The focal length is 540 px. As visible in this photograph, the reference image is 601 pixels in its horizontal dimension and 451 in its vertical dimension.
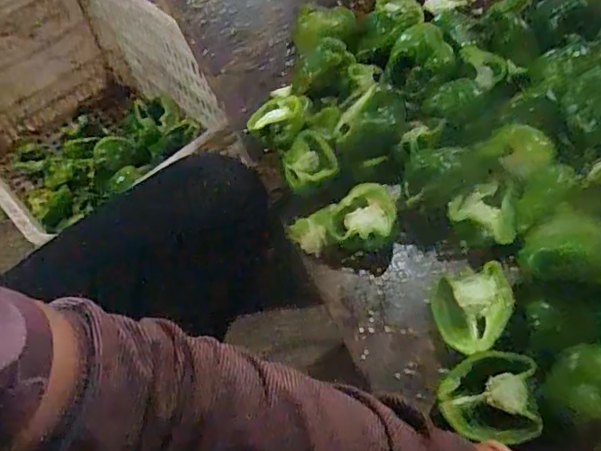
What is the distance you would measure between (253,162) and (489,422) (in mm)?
310

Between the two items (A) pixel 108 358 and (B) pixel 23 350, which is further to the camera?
(A) pixel 108 358

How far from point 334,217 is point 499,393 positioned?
0.635 feet

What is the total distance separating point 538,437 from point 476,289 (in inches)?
4.46

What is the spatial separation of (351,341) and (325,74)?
10.63 inches

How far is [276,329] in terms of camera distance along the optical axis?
0.464m

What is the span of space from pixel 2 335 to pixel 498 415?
0.327 meters

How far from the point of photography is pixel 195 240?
55.5 centimetres

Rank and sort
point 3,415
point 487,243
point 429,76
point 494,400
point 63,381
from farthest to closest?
point 429,76 > point 487,243 > point 494,400 > point 63,381 > point 3,415

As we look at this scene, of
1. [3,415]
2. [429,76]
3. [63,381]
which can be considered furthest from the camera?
[429,76]

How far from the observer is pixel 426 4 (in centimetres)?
62.6

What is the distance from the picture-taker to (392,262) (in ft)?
1.551

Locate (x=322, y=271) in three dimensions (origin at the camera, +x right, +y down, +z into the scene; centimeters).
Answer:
(2.0, 4.1, 47.5)

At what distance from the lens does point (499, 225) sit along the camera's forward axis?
1.510 feet

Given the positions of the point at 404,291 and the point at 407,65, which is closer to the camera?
the point at 404,291

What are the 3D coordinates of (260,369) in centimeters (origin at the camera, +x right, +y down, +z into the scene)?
(-2.3, 8.2, 30.7)

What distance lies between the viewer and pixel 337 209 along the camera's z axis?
477 millimetres

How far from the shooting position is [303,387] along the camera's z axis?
1.024 ft

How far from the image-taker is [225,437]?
289mm

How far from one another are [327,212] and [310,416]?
0.214 metres

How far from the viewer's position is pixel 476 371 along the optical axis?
1.302 feet

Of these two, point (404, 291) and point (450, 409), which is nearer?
point (450, 409)

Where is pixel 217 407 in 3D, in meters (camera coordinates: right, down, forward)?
(-0.045, 0.099, 0.291)
